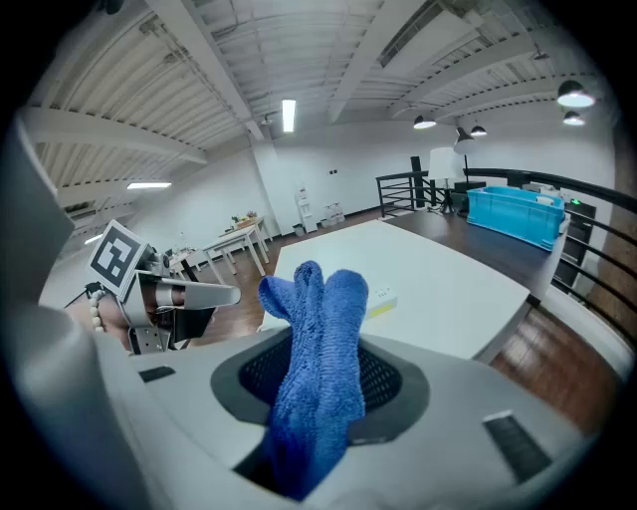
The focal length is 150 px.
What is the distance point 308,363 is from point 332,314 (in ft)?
0.097

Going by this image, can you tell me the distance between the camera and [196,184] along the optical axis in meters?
3.141

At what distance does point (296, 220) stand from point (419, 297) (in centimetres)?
371.4

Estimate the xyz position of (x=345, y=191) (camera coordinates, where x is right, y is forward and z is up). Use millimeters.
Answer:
(676, 3722, 1585)

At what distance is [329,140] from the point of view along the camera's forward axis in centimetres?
323.9

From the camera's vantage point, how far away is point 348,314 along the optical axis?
0.271ft

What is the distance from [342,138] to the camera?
127.05 inches

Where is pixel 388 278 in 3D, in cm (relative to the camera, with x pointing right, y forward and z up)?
(17.9, 36.8, -6.7)

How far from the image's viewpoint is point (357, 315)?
0.277 feet

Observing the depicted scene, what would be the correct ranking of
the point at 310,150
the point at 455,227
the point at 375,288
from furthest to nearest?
1. the point at 310,150
2. the point at 455,227
3. the point at 375,288

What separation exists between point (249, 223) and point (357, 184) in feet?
9.378

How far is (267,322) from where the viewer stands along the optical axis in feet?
1.120

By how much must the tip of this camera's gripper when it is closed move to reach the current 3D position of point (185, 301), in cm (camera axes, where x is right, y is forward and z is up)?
(-13.9, 2.0, 0.0)

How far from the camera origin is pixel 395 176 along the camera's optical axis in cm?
215.0

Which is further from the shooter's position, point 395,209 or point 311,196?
point 311,196

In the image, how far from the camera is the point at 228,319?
1.554 meters

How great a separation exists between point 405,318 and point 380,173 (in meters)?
4.235

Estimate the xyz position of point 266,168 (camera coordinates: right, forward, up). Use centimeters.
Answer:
(-129.4, 323.8, 202.1)

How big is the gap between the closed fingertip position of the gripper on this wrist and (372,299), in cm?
21.5

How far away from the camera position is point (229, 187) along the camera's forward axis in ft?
10.975

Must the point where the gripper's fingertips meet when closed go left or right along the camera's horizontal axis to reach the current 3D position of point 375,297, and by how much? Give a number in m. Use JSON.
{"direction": "right", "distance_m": 0.120}

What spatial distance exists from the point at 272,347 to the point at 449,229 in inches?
28.57

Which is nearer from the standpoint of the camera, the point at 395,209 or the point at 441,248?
the point at 441,248

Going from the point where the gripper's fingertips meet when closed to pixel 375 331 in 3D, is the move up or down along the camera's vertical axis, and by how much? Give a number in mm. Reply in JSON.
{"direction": "down", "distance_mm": 90}

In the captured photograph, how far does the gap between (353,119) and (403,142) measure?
4.895ft

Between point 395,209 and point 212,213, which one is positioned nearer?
point 395,209

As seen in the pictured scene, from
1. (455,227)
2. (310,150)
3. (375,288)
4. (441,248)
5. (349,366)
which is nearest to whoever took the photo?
(349,366)
